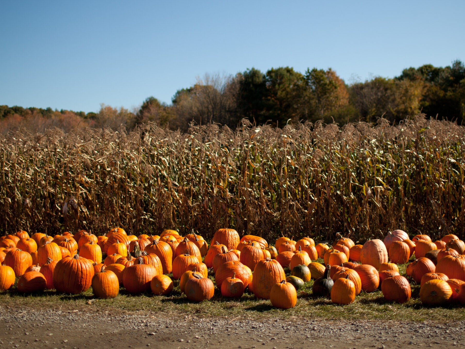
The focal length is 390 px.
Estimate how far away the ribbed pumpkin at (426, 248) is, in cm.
469.9
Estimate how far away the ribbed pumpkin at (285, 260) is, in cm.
456.6
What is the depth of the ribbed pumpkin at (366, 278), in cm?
387.7
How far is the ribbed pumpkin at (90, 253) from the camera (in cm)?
482.8
